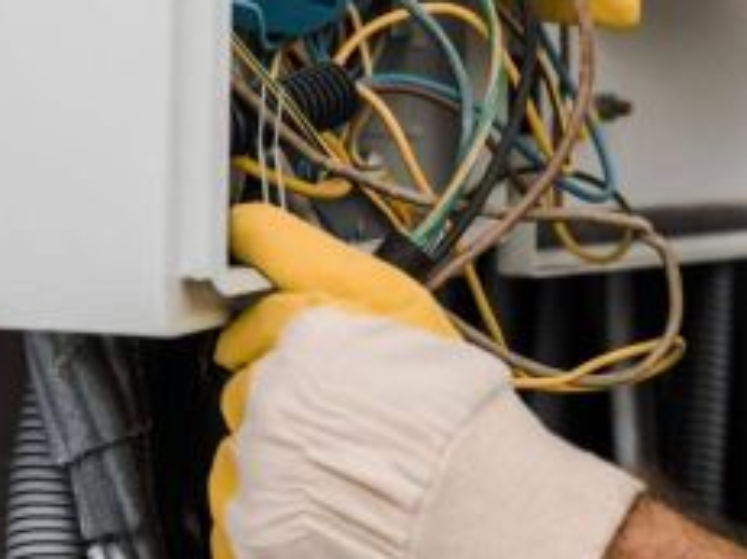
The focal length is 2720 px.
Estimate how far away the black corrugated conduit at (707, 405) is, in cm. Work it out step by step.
Edge pixels: (710, 267), (704, 513)
True size ≈ 16.9 cm
Size in pixels = √((710 − 704)² + (513 − 267)²) = 246 px
Distance = focal length × true size ÷ size in pixels = 2720 × 16.9 ÷ 246 = 186.9 cm
